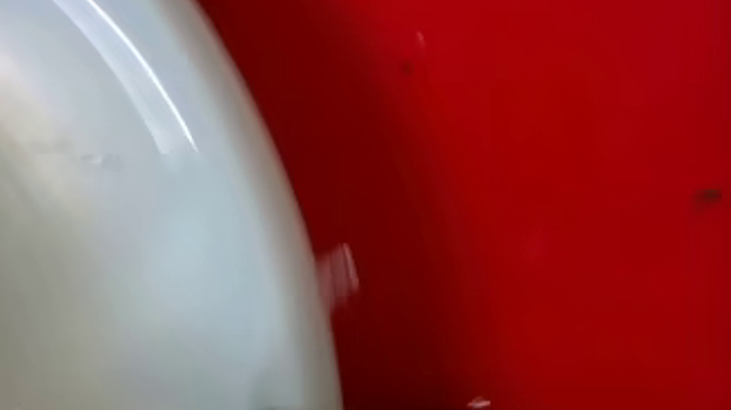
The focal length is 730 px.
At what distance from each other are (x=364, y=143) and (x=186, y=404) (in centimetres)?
4.4

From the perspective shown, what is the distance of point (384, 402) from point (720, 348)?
45 millimetres

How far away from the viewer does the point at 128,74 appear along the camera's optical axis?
96 mm

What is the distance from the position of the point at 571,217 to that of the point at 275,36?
4.6cm

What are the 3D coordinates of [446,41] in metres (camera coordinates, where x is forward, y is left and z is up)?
(0.094, -0.011, 0.021)

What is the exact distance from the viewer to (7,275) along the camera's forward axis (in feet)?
0.335

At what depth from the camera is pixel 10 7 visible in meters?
0.096

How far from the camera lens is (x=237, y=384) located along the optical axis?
3.91 inches

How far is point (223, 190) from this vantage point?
9.7 centimetres

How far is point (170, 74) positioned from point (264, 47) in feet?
0.042

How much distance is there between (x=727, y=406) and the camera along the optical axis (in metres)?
0.094

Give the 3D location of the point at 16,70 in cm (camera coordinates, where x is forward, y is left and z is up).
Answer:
(9.7, 4.7, 1.8)

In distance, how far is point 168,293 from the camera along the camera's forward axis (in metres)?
0.099

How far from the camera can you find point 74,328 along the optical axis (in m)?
0.102

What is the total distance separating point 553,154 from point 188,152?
0.158ft

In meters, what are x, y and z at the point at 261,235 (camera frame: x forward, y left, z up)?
(0.097, 0.014, -0.004)

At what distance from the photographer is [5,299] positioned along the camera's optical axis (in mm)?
103

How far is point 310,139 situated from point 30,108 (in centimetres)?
3.9
